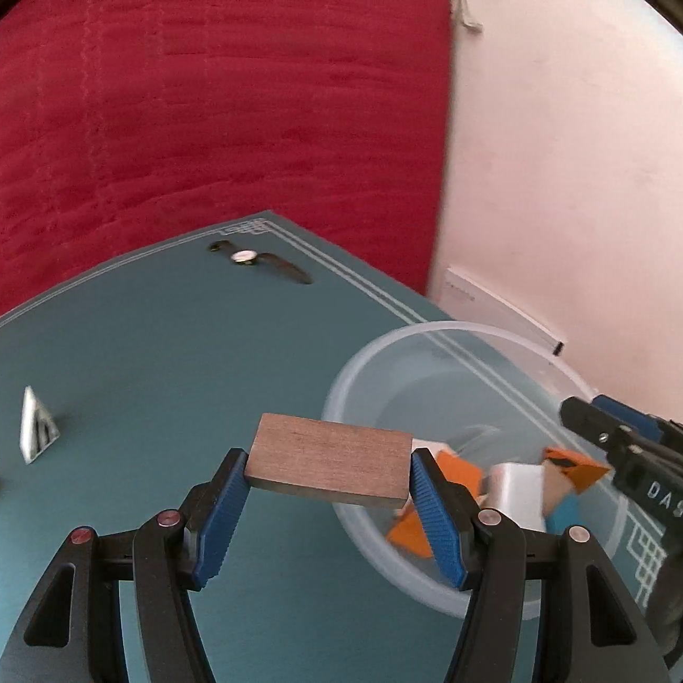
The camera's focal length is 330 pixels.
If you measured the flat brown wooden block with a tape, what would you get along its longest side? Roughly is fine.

approximately 6 centimeters

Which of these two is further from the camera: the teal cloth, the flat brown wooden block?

the teal cloth

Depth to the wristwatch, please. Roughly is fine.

approximately 39 centimeters

